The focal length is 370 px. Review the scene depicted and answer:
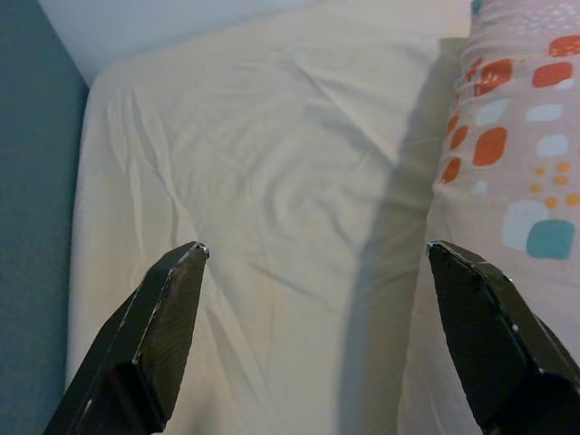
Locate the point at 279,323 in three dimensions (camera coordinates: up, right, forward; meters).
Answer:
(-0.095, -0.012, 0.337)

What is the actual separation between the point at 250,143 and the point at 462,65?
276 millimetres

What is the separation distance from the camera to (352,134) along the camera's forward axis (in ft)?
1.60

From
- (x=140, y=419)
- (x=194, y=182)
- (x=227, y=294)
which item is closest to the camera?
(x=140, y=419)

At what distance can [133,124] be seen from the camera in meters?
0.59

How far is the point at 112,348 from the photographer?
0.223 ft

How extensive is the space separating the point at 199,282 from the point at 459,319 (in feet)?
0.23

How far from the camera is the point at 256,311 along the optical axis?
348 mm

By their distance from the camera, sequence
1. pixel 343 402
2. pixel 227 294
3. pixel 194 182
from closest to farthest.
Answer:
pixel 343 402, pixel 227 294, pixel 194 182

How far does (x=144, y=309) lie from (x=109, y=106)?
26.12 inches

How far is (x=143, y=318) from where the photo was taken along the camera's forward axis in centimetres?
7.4

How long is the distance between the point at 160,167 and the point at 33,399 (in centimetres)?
30.2

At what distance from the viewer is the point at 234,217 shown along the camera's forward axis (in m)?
0.43

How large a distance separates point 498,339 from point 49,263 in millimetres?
437

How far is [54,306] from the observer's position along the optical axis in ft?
1.23

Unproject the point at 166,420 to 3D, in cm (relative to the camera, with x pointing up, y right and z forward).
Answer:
(-4.2, -2.7, 7.8)

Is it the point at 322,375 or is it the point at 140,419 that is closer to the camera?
the point at 140,419

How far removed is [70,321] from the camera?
364 millimetres

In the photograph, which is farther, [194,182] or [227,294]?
[194,182]

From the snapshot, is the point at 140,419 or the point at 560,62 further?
the point at 560,62

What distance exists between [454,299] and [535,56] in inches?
11.91

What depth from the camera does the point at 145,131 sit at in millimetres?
570

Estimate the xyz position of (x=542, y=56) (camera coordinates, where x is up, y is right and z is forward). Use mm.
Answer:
(132, 204, 299)
